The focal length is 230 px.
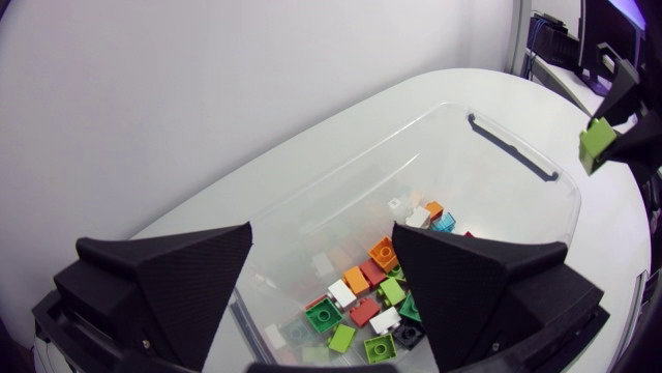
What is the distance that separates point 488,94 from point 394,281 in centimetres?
58.7

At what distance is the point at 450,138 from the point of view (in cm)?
24.1

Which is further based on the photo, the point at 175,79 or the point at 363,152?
the point at 175,79

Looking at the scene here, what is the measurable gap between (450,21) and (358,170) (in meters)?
0.785

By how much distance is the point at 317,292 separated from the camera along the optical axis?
25.8 cm

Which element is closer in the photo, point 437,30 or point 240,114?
point 240,114

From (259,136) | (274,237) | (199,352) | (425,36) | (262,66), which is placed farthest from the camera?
(425,36)

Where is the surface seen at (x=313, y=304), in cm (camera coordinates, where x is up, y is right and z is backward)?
(-16.1, -0.9, -24.8)

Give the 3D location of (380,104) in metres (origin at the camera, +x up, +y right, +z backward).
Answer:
(0.160, 0.145, -0.552)

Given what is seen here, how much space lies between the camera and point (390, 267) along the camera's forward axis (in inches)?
9.99

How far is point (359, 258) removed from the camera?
271 millimetres

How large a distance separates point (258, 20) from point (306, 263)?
0.387m

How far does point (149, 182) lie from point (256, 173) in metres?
0.229

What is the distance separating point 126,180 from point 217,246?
0.438m

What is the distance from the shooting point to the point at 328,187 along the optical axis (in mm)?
186

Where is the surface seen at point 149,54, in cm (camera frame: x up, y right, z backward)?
(18.2, -27.4, -26.6)

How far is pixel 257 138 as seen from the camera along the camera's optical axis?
1.582 feet

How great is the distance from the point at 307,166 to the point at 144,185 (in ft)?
1.119

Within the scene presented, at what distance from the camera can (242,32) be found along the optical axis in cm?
34.1

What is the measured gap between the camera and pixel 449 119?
8.95 inches

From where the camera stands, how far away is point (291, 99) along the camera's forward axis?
1.568 feet

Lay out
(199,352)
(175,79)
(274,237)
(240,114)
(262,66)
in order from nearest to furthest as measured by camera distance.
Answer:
(199,352) < (274,237) < (175,79) < (262,66) < (240,114)

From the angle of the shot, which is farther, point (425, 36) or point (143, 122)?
point (425, 36)
